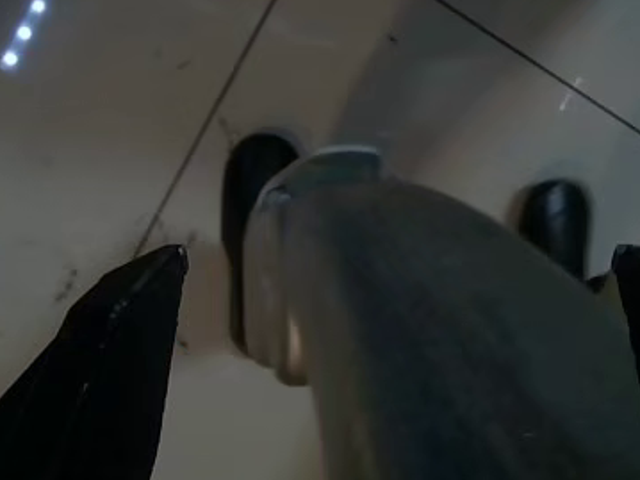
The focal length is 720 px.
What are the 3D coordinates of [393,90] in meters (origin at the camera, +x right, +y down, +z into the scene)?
(0.064, -0.129, 0.609)

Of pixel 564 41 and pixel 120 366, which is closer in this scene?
pixel 120 366

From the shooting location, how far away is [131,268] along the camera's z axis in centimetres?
10.4

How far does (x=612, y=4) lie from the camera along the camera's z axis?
627 mm

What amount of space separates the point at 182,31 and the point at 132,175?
0.13 meters

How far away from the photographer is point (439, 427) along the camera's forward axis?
4.73 inches

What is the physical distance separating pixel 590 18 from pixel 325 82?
25.2 cm

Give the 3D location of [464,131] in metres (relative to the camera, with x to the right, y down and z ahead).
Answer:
(0.128, -0.096, 0.623)

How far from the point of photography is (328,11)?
592 mm

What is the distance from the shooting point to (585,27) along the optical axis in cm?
62.5

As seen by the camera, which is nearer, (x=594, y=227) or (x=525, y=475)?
(x=525, y=475)

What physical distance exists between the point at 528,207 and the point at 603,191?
0.07 m

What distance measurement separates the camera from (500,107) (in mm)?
624

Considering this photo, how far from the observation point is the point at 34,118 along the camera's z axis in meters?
0.58

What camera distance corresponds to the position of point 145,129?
0.59 metres

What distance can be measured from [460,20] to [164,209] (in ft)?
1.00

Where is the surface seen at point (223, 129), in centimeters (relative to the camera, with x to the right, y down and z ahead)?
(-8.0, -9.3, 59.9)

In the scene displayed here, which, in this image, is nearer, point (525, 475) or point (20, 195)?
point (525, 475)

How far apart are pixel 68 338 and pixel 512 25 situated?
60.2cm

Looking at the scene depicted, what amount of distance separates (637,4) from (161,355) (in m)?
0.65

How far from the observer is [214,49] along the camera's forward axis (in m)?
0.58
